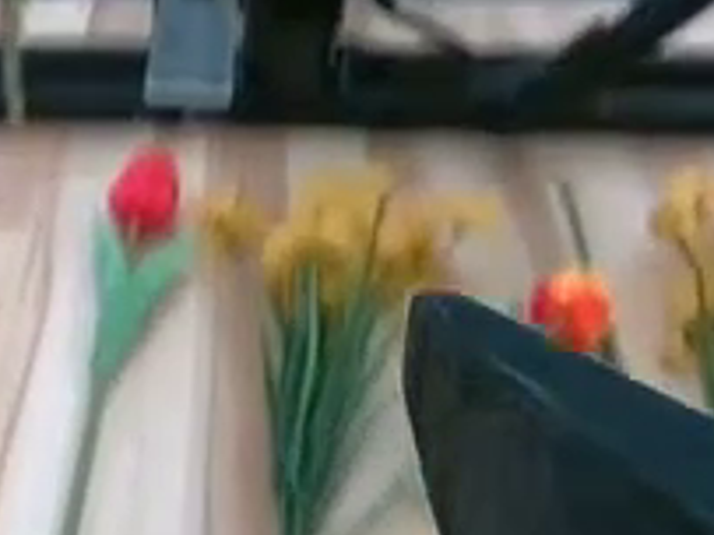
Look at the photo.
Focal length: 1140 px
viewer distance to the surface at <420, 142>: 66.2 cm
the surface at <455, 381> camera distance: 9.9 cm
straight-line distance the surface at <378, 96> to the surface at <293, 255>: 17.2 cm
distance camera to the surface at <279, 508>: 43.6 cm
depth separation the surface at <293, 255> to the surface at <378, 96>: 13.9 cm
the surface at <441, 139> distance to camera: 66.8 cm
